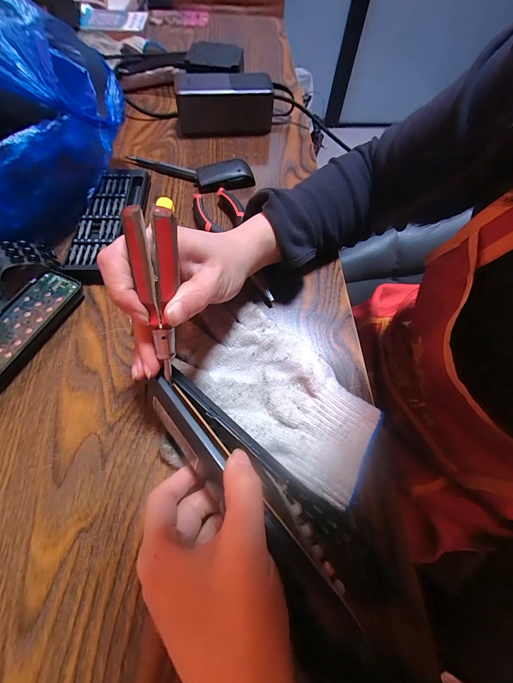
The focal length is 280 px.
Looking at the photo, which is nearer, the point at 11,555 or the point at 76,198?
the point at 11,555

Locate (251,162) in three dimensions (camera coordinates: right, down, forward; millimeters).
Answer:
(-6, -241, 374)

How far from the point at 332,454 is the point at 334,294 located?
0.16 m

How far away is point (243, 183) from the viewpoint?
0.34m

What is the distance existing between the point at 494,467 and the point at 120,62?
65.7cm

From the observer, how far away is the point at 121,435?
0.702 ft

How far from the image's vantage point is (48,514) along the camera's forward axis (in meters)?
0.19

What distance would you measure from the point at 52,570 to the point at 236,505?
142 mm

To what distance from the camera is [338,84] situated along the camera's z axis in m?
1.34

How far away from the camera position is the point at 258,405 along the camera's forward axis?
0.23m

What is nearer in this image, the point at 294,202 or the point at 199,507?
the point at 199,507

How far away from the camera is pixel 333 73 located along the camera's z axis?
4.150 feet

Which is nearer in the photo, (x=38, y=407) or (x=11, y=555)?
(x=11, y=555)

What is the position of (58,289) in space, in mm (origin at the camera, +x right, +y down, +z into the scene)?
(-181, -47, 255)

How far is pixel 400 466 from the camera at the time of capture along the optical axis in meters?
0.35

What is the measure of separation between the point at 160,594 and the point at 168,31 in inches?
31.58

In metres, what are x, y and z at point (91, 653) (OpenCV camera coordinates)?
(-0.094, 0.179, 0.159)

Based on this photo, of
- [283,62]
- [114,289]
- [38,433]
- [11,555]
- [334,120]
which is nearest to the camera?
[114,289]

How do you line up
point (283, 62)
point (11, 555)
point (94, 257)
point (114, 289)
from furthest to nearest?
1. point (283, 62)
2. point (94, 257)
3. point (11, 555)
4. point (114, 289)

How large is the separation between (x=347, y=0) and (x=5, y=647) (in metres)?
1.79

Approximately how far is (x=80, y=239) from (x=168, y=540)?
0.28 meters

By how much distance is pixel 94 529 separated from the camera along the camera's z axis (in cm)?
18.6

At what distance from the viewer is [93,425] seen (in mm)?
217
